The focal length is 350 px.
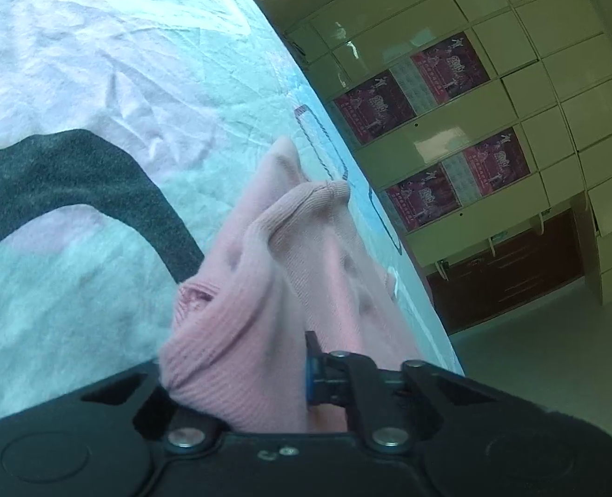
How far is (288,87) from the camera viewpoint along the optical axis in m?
0.368

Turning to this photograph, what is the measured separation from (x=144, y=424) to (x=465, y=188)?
104.85 inches

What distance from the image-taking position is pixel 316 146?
1.195 feet

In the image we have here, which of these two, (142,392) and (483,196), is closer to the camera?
(142,392)

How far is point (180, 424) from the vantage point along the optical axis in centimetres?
6.1

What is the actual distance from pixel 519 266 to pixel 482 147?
1.514 meters

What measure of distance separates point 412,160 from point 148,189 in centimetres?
246.9

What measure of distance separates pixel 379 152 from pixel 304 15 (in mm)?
1107

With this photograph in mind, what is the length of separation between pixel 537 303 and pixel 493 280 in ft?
2.253

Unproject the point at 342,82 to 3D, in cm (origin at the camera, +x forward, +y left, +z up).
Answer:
(221.5, -26.5, 115.4)

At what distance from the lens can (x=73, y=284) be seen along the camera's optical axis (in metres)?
0.080

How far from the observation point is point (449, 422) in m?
0.062

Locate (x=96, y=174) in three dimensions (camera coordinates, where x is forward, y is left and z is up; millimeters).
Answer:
(101, 71, 26)

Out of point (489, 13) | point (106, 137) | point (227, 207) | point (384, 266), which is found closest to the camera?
point (106, 137)

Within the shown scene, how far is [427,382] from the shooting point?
83mm

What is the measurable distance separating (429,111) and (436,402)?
8.106ft

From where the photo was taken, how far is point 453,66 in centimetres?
198.0

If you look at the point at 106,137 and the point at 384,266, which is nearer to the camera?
the point at 106,137

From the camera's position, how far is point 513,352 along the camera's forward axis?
2.896 metres

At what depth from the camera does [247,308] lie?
0.088 m

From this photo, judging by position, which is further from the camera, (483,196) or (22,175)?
(483,196)

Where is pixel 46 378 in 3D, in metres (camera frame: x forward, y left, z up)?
(0.061, 0.062, -0.031)

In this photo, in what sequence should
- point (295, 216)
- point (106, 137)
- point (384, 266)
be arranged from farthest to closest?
point (384, 266) > point (295, 216) > point (106, 137)
